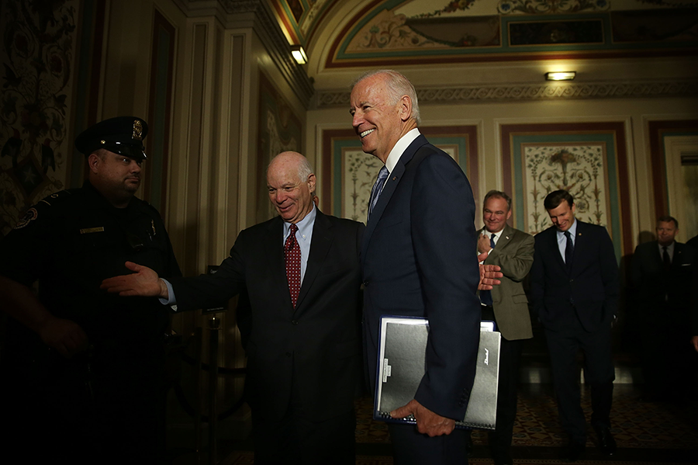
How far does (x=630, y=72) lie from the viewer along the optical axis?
617cm

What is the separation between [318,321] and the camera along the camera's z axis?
182 cm

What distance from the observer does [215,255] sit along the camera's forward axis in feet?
12.3

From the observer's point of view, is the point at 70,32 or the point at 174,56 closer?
the point at 70,32

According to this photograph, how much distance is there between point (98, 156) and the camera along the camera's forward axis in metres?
2.01

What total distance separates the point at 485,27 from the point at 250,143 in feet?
13.8

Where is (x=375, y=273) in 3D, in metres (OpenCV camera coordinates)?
(0.08, 0.13, 1.41)

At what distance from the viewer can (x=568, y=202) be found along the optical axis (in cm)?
332

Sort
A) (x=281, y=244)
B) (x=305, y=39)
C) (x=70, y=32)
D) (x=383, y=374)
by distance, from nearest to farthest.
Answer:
(x=383, y=374)
(x=281, y=244)
(x=70, y=32)
(x=305, y=39)

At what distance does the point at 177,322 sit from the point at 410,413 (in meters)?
2.70

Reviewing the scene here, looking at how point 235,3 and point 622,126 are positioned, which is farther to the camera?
point 622,126

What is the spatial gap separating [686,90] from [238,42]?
5782 mm

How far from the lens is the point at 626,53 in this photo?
6.19 meters

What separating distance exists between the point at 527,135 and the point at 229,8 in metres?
4.18

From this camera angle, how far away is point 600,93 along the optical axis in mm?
6184

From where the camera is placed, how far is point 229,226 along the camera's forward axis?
3844mm

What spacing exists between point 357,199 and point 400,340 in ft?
17.1

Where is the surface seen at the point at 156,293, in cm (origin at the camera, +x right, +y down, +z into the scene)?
(-74, 23, 177)

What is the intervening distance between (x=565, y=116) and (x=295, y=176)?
5.47 m

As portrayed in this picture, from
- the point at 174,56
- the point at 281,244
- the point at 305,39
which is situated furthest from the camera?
the point at 305,39

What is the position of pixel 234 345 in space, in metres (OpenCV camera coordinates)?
(-0.96, 0.95, 3.85)

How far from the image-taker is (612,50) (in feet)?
20.4

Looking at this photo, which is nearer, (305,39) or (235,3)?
(235,3)
